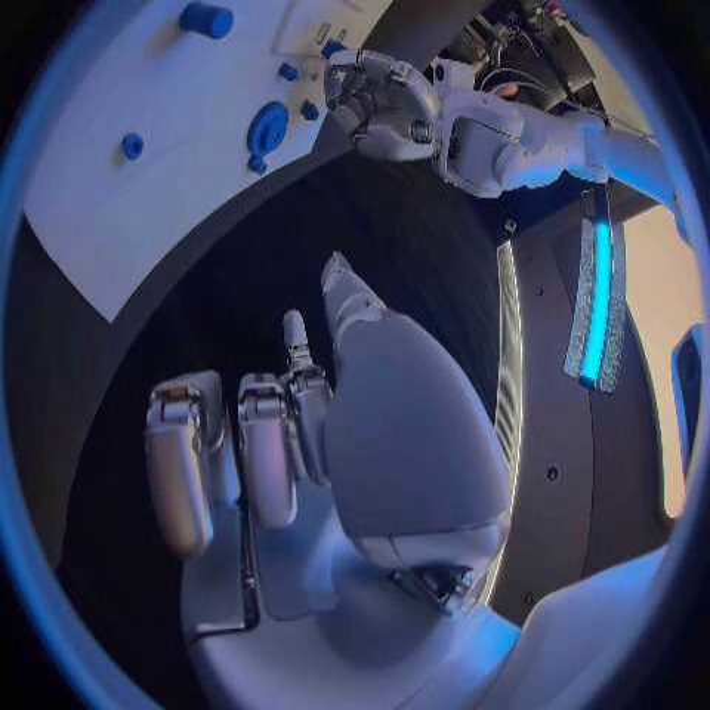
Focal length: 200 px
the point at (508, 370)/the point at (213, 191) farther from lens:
the point at (508, 370)
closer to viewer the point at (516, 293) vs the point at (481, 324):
the point at (481, 324)
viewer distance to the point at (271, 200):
0.3 m
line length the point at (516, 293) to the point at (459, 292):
1.2 m
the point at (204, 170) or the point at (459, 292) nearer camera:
the point at (204, 170)
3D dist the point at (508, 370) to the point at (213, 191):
1.9 m
